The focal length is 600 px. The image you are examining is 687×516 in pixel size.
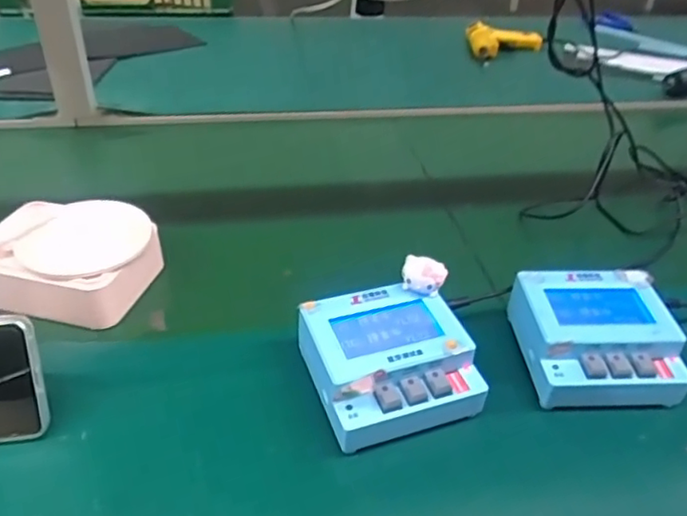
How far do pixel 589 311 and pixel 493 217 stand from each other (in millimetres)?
232

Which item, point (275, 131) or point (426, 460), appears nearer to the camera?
point (426, 460)

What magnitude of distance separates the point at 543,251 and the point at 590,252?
5.1cm

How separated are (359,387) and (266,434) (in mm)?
75

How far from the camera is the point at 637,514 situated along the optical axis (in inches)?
14.23

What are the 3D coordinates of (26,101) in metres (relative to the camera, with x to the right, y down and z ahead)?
(-0.404, -0.200, 0.783)

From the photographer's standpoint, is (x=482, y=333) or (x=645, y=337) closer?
(x=645, y=337)

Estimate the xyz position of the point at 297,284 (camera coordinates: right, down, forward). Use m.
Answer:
(-0.040, 0.023, 0.529)

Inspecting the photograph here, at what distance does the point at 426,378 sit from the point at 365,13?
1.217 m

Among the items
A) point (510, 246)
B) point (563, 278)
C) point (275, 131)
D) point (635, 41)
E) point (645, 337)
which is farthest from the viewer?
point (635, 41)

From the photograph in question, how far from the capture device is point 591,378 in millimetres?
399

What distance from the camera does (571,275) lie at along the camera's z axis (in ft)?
1.506

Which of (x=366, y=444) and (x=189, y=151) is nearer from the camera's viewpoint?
(x=366, y=444)

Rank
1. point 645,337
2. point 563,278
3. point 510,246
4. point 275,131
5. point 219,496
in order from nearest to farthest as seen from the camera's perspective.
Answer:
point 219,496 < point 645,337 < point 563,278 < point 510,246 < point 275,131

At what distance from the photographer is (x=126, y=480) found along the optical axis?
36.5 cm

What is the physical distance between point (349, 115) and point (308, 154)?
0.255ft

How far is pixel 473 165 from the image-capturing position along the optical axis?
678mm

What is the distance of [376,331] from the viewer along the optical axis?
40.9 centimetres

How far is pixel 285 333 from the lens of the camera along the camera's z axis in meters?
0.454

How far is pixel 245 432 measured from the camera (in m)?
0.391

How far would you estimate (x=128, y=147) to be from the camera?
78.3 centimetres

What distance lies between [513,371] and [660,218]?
1.038ft

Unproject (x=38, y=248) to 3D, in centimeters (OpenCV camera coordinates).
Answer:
(-24.0, -0.8, 48.3)
